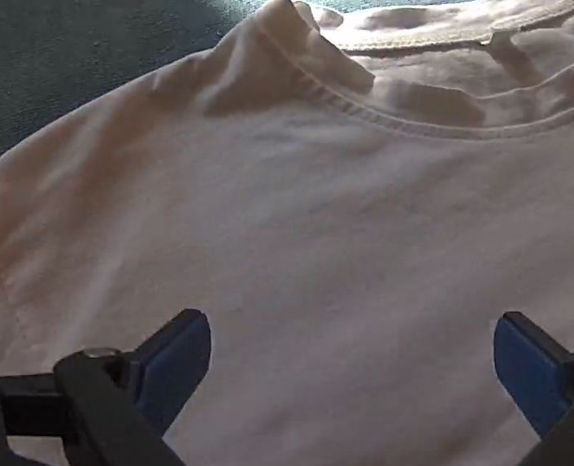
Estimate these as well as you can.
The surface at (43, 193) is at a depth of 8 inches.
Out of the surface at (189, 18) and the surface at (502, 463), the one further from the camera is the surface at (189, 18).
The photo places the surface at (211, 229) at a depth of 8 inches.
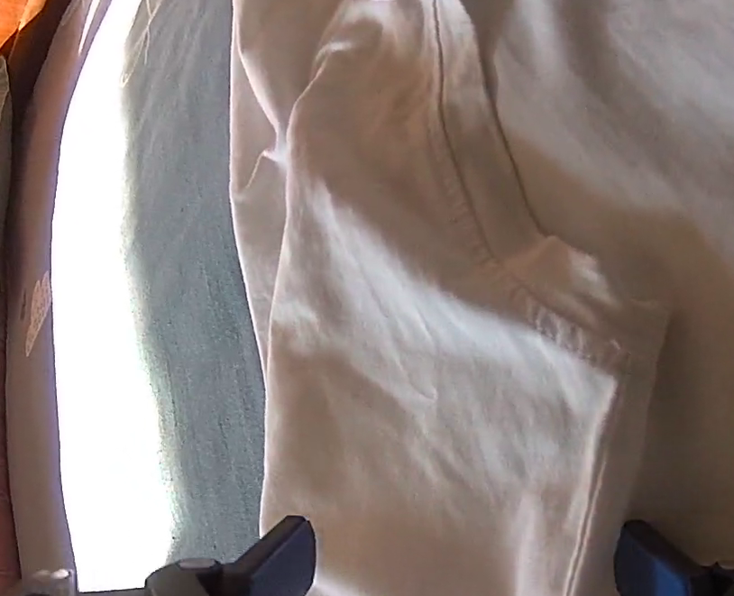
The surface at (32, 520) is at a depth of 26 inches.
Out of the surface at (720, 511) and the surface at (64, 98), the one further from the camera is the surface at (64, 98).
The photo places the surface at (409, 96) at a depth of 9 inches.
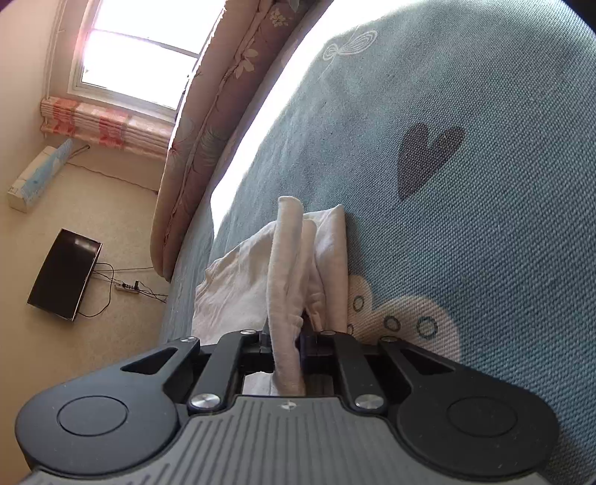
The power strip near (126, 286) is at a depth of 76 inches.
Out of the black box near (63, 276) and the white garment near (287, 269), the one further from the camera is the black box.
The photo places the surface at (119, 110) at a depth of 82 inches.
